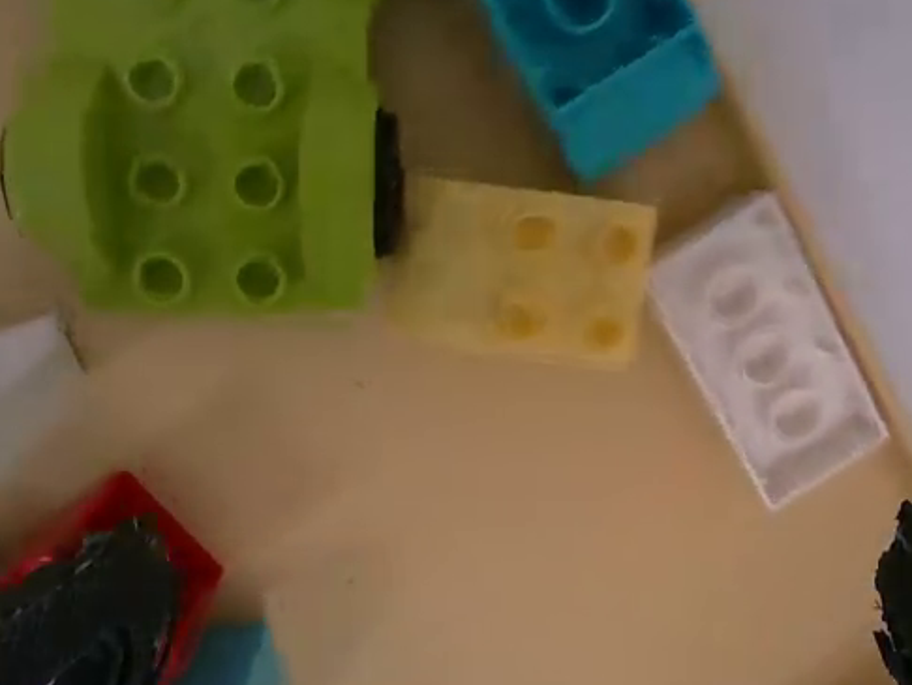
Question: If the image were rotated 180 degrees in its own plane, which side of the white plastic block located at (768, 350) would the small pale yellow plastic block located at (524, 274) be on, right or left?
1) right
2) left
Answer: 1)

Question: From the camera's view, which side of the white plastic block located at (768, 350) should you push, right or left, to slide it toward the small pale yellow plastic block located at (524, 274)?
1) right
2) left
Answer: 1)

